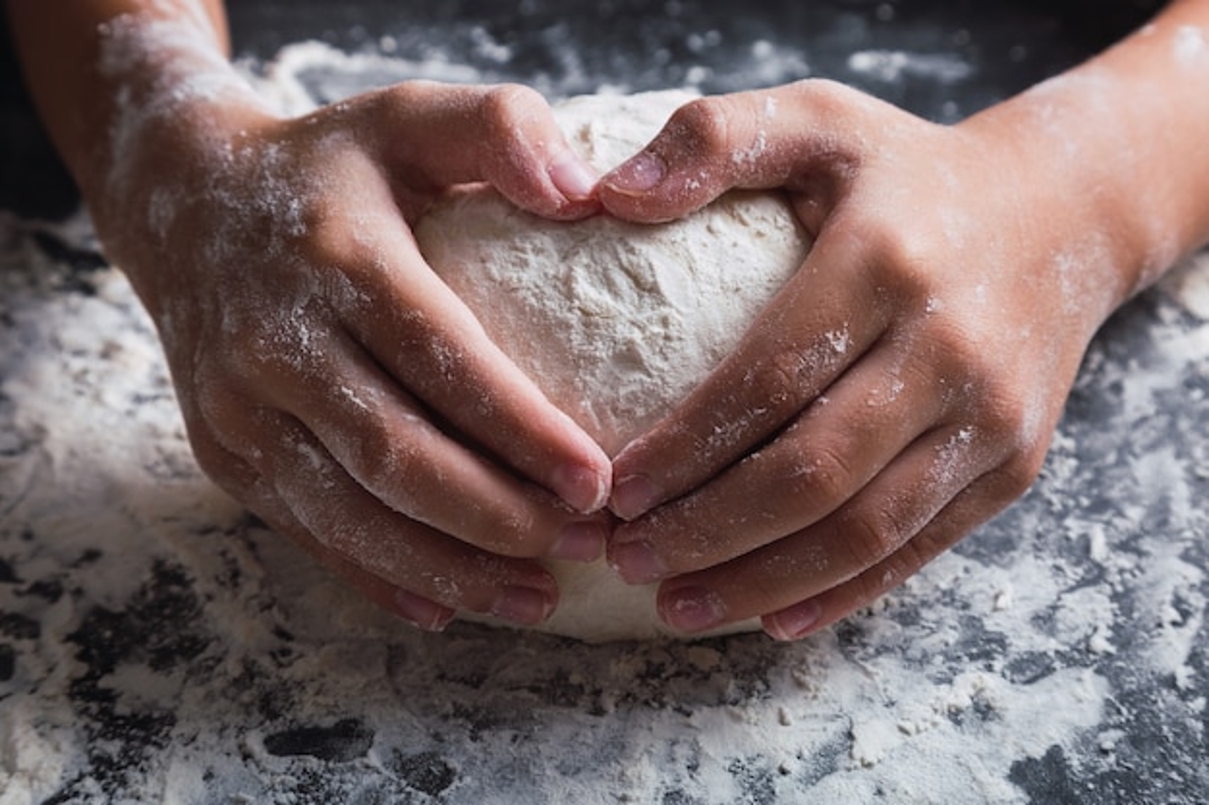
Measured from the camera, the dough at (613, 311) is 454 mm away.
